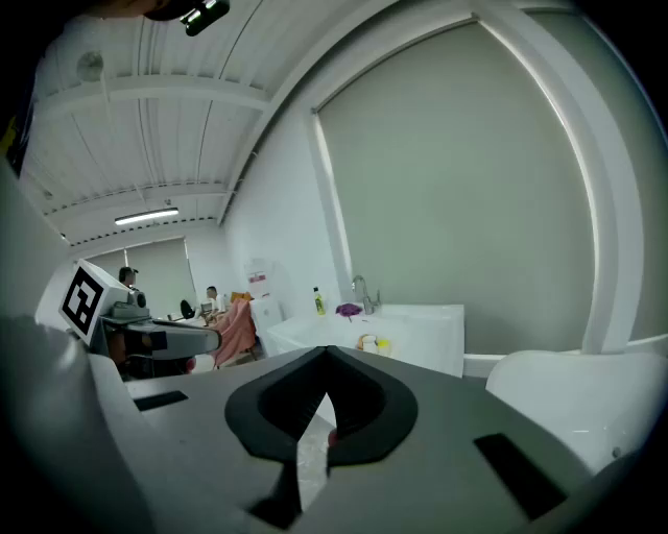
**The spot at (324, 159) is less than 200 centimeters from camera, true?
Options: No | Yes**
Yes

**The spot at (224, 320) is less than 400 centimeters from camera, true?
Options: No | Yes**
Yes

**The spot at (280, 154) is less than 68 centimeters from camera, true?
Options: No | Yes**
No

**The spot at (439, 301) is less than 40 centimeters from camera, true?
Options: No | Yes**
No

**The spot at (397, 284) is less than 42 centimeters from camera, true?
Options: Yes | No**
No

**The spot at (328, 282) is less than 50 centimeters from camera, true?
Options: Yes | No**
No

